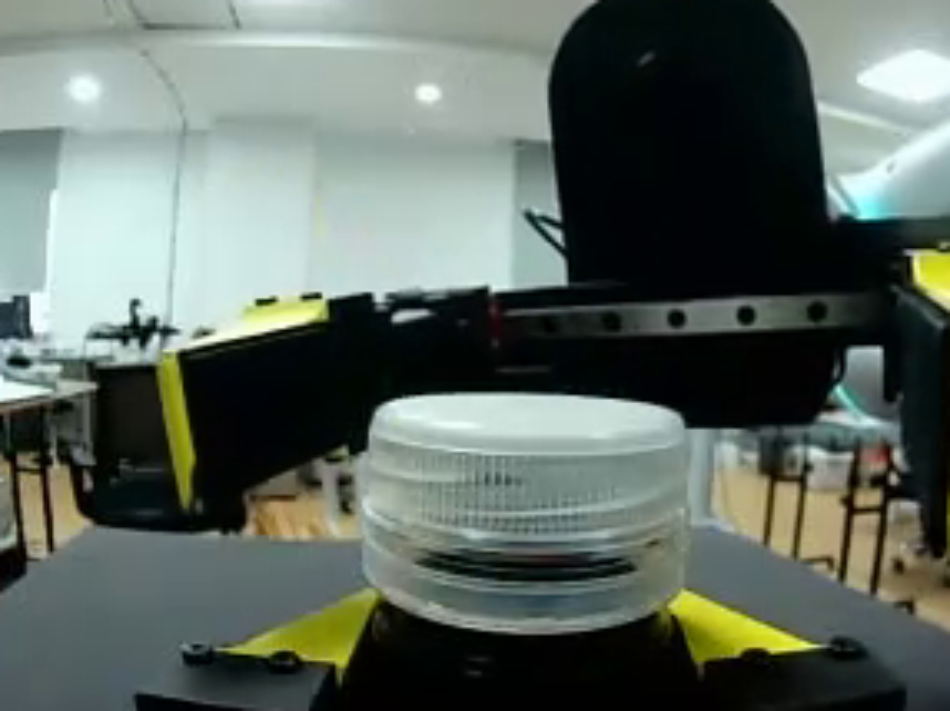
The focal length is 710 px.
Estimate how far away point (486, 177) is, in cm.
473.5
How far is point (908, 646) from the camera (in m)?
0.411
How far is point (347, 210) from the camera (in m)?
4.543
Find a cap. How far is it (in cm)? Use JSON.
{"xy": [523, 500], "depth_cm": 7.7}
